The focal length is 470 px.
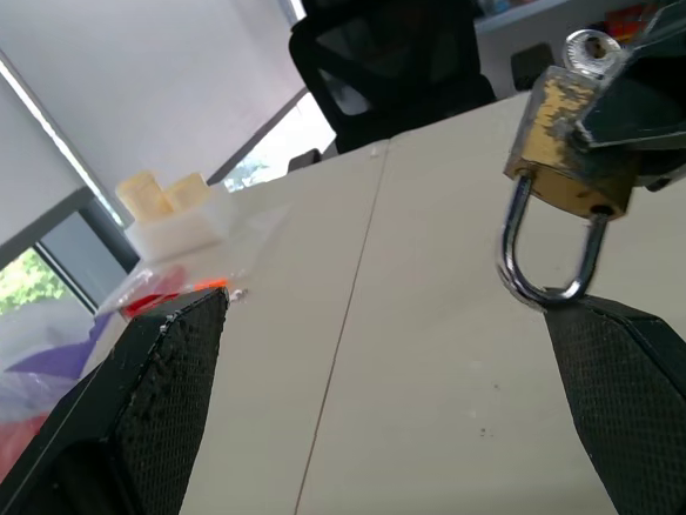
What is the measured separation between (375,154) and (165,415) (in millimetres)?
610

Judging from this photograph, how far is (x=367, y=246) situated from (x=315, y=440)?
212 millimetres

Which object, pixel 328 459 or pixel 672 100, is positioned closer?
pixel 672 100

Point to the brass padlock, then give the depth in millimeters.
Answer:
(563, 142), 88 millimeters

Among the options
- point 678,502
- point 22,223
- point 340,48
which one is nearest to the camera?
point 678,502

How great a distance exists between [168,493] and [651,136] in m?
0.10

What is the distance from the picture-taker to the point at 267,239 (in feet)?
1.82

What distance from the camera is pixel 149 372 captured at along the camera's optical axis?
6.4 cm

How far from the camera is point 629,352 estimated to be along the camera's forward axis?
7.1 cm

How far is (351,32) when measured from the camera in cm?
108.2

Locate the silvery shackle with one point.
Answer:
(543, 258)

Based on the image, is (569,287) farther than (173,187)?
No

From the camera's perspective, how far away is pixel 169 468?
0.225ft

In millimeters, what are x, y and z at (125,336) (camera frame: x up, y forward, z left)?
(-12, 70, 33)

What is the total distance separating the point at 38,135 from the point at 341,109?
66.7cm

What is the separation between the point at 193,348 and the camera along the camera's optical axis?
7.9 centimetres

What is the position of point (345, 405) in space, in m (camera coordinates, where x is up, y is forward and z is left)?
(-0.092, 0.288, -0.002)

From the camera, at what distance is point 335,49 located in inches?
43.57

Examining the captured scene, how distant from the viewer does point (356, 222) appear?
49.3cm
